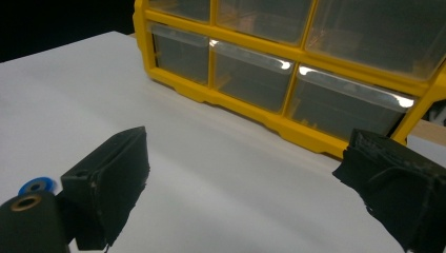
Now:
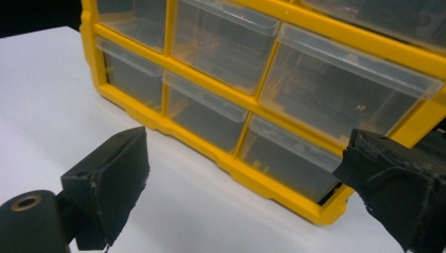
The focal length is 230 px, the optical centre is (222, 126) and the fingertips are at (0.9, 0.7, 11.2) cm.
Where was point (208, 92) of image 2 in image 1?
[254, 51]
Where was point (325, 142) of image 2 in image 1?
[378, 78]
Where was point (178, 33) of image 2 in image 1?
[222, 3]
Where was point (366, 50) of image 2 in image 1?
out of view
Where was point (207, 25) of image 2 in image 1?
out of view
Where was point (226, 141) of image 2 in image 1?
[273, 101]
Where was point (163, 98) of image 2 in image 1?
[210, 69]
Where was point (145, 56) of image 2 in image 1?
[192, 29]
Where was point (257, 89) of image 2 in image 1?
[301, 39]
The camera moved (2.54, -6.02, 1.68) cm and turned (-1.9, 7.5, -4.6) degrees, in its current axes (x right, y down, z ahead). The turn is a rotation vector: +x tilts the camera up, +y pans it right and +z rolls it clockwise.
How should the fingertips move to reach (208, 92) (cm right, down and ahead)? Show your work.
Same point in image 1: (254, 51)
Lens distortion: small
Without the rotation = (254, 51) rotated by (1.9, -7.5, 4.6) degrees = (230, 45)
Disparity in y = 45 − 92 = -47 px
Pixels from centre = 45 − 126 = -81 px
Depth = (focal length × move down − pixels from centre × move ahead) ÷ disparity = (230 × (-6.02) − (-81) × 1.68) ÷ (-47) = (-1384.6 − (-136.08)) ÷ (-47) = -1248.52 ÷ (-47) = 26.6 cm
Right of the camera = (x − centre x) × depth ÷ focal length = (208 − 222) × 26.6 ÷ 230 = -1.6 cm
Down from the camera = (y − centre y) × depth ÷ focal length = (92 − 126) × 26.6 ÷ 230 = -3.9 cm
Offset = (right, down, depth) − fingertips = (-1.6, -3.9, 26.6) − (0.9, 0.7, 11.2) = (-2.5, -4.6, 15.4) cm
If I closed now, would that point be between the fingertips? no
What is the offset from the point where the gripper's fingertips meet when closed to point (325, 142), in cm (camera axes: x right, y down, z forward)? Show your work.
Same point in image 1: (378, 78)
Lens distortion: small
Without the rotation = (378, 78) rotated by (1.9, -7.5, 4.6) degrees = (342, 85)
Disparity in y = 85 − 142 = -57 px
Pixels from centre = 85 − 126 = -41 px
Depth = (focal length × move down − pixels from centre × move ahead) ÷ disparity = (230 × (-6.02) − (-41) × 1.68) ÷ (-57) = (-1384.6 − (-68.88)) ÷ (-57) = -1315.72 ÷ (-57) = 23.1 cm
Right of the camera = (x − centre x) × depth ÷ focal length = (325 − 222) × 23.1 ÷ 230 = 10.3 cm
Down from the camera = (y − centre y) × depth ÷ focal length = (142 − 126) × 23.1 ÷ 230 = 1.6 cm
Offset = (right, down, depth) − fingertips = (10.3, 1.6, 23.1) − (0.9, 0.7, 11.2) = (9.4, 0.9, 11.9) cm
If I closed now, would that point be between the fingertips? no
